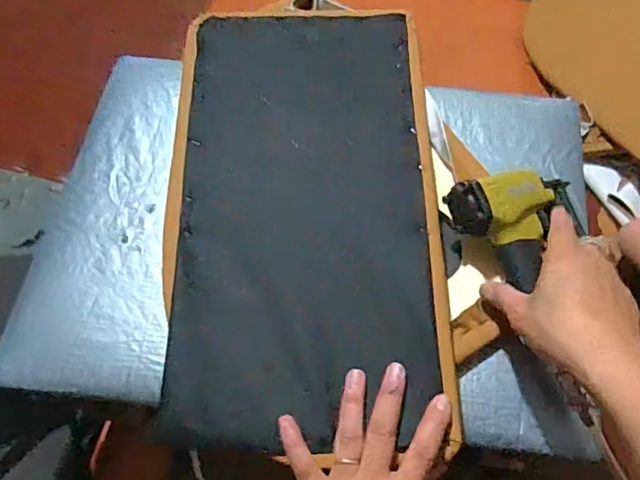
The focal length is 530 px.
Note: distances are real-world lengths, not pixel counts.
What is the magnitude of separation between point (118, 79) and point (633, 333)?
606 millimetres

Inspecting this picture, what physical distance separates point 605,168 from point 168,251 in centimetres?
68.8

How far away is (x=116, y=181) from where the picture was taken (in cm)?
58.5

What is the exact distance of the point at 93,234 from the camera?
55.8cm

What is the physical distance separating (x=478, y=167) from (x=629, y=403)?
0.913 ft

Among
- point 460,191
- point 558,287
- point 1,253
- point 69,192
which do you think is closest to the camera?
point 558,287

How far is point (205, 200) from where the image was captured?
1.691ft

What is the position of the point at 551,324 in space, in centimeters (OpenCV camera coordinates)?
(16.6, 6.1, 36.7)

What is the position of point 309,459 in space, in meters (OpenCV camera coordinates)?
(-0.007, 0.167, 0.407)

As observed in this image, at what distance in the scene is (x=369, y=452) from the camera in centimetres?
39.8

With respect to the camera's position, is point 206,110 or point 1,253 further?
point 1,253

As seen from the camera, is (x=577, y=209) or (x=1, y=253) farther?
(x=1, y=253)

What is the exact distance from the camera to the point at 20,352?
514mm

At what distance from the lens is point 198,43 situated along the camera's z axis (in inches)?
23.66

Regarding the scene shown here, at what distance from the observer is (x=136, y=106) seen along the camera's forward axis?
0.630 meters

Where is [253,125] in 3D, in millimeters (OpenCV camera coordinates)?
(-67, -117, 546)

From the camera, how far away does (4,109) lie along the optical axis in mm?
1214

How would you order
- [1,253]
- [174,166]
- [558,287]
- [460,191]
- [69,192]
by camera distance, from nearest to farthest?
[558,287] < [460,191] < [174,166] < [69,192] < [1,253]

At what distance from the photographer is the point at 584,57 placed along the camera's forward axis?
0.946m

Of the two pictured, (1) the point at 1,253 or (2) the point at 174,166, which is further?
(1) the point at 1,253

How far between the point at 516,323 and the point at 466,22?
75.1cm

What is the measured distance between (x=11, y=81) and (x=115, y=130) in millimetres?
765

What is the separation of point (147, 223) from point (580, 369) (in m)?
0.430
